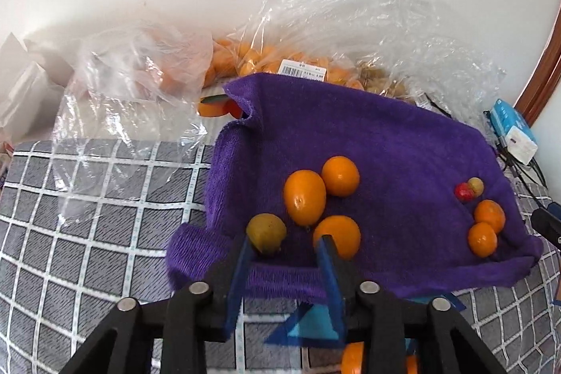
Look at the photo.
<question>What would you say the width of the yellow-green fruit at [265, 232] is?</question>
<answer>2.4 cm</answer>
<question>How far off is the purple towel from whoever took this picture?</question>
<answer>25.3 cm</answer>
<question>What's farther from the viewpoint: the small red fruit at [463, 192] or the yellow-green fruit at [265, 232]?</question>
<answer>the small red fruit</answer>
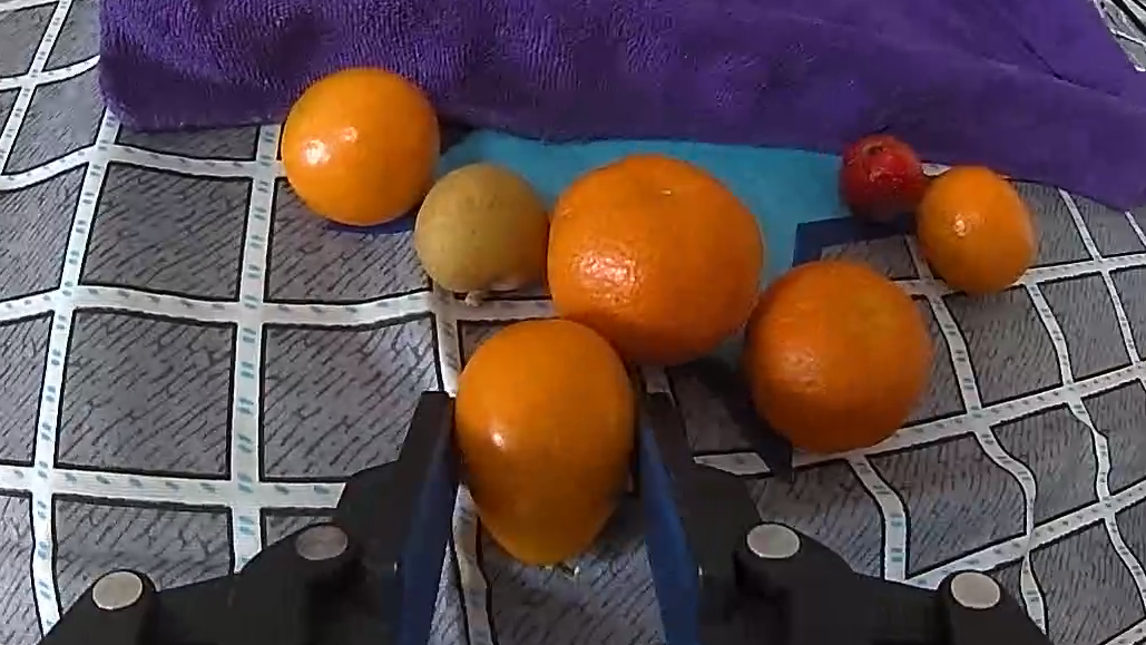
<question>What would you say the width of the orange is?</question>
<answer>2.8 cm</answer>
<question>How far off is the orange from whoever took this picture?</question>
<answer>10.1 cm</answer>
